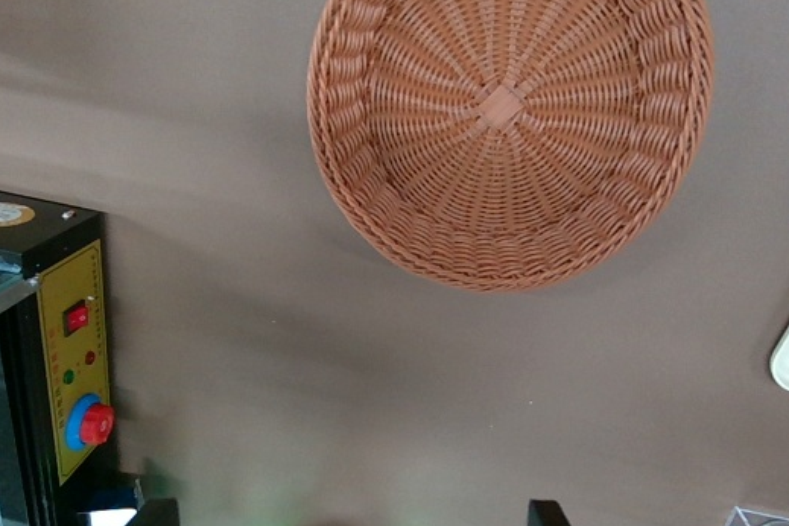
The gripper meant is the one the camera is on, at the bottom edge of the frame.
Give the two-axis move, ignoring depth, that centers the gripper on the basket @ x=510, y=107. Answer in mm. right 100mm, then up 168mm
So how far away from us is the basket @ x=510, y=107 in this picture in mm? 469mm
